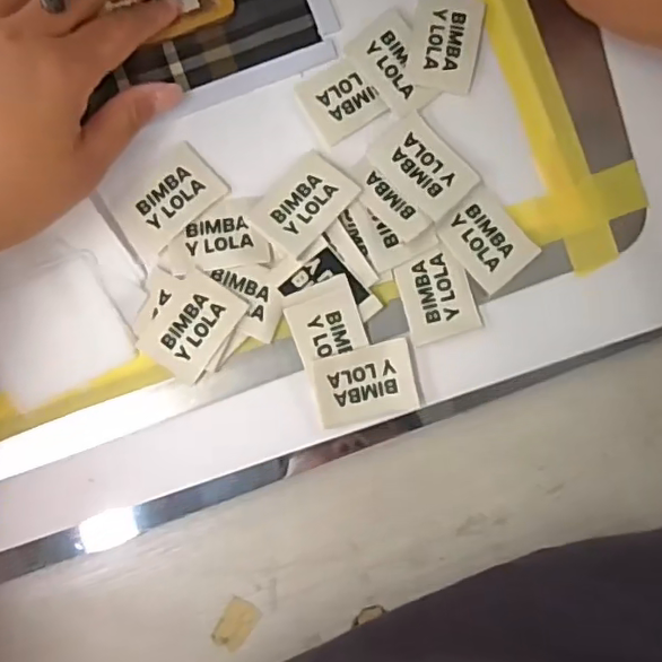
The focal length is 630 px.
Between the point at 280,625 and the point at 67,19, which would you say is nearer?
the point at 67,19

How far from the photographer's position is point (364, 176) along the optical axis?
31.3cm

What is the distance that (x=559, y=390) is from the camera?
0.325 meters

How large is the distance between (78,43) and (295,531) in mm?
249

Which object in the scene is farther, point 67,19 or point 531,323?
point 531,323

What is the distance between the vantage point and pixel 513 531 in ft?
1.083

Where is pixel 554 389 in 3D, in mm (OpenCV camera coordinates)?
(114, 30, 325)

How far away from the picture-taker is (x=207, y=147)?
0.317m

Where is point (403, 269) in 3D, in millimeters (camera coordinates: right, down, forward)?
(36, -30, 314)

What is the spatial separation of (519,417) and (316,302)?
12.1 cm

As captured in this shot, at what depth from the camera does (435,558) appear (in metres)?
0.332

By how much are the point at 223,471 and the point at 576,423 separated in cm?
18.2

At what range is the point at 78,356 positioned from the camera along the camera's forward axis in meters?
0.307

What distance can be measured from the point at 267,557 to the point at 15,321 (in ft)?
0.565

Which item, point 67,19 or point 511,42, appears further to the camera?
point 511,42

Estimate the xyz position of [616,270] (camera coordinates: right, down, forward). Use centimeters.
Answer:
(14.3, -3.0, 31.8)

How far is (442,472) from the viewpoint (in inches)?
13.03

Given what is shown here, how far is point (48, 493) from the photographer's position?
0.306 meters

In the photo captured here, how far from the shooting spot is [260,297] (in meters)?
0.310

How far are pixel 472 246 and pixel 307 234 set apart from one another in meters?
0.082

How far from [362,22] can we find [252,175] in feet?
0.316
